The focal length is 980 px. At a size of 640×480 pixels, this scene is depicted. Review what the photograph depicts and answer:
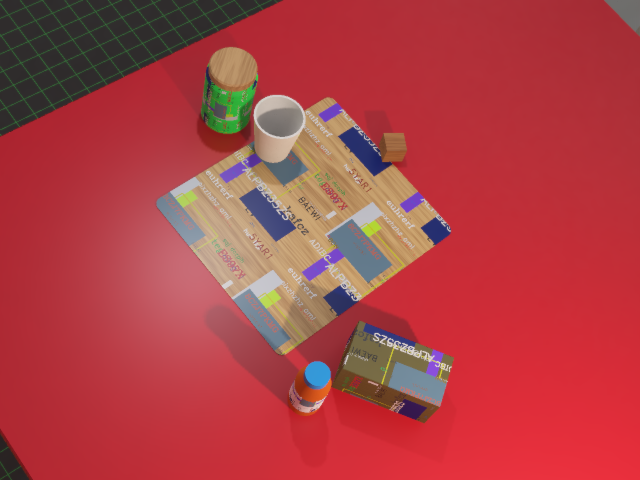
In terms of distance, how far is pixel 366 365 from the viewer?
116.9 centimetres

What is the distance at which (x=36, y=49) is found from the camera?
2.247m

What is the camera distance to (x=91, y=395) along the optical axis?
3.827 ft

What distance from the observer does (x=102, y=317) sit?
121.3cm

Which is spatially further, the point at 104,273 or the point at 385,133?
the point at 385,133

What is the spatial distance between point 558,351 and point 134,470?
1.880ft

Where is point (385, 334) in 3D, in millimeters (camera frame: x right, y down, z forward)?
(80, 115, 1192)

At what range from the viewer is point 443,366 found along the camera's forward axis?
1187 mm

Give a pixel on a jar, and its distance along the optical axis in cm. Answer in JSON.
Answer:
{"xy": [229, 90], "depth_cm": 127.2}

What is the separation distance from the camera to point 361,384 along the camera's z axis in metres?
1.184

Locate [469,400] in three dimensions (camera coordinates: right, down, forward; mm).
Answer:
(191, 206, 1250)

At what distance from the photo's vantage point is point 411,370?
117.7 cm

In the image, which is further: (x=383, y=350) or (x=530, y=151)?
(x=530, y=151)

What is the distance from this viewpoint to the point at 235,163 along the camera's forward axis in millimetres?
1344

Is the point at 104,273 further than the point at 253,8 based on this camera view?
No

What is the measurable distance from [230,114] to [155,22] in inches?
44.01

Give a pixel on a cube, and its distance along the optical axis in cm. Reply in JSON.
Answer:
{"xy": [392, 147], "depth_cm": 136.7}

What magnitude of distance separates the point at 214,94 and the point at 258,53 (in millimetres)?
178

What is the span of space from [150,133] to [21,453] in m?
0.463
